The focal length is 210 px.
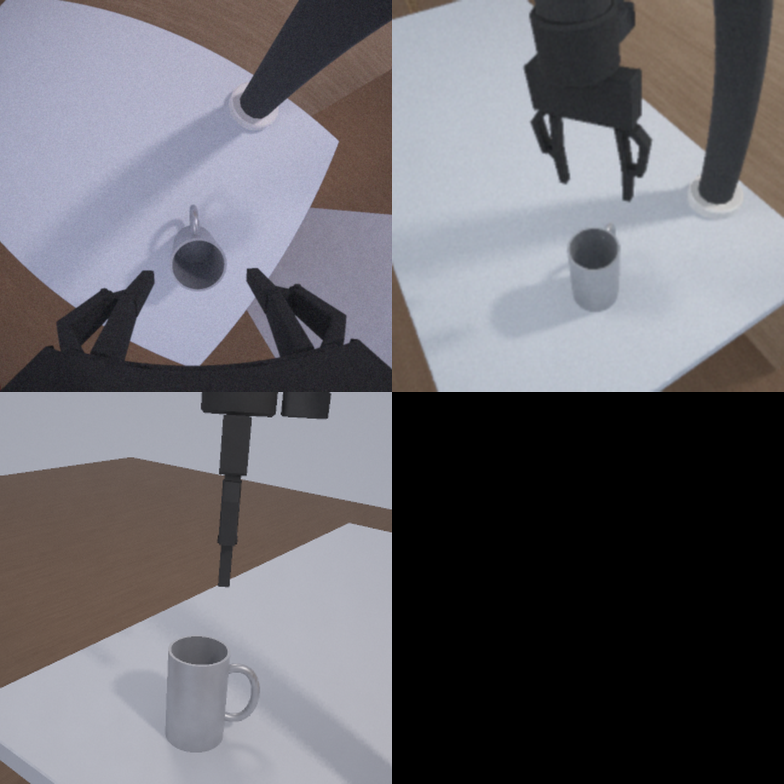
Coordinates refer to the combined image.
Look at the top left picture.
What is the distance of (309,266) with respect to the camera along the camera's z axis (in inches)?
28.47

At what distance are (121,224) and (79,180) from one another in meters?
0.11

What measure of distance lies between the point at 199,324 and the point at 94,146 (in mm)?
378

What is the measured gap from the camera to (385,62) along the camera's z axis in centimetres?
26.4

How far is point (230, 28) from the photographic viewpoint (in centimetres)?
46.8

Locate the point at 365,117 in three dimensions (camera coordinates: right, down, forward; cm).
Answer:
(130.8, -60.8, 120.8)

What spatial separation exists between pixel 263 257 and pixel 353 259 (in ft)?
1.39

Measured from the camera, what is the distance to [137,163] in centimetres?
34.8

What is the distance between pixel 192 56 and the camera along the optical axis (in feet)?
1.16

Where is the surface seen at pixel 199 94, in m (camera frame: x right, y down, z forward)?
(0.005, -0.182, 0.355)

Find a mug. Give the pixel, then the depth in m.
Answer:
[197, 257], 0.350 m

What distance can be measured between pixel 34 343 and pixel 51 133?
1.75m

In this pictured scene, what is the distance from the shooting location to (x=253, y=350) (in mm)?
1150

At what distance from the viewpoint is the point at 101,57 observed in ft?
1.12

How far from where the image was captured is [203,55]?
35.5 cm
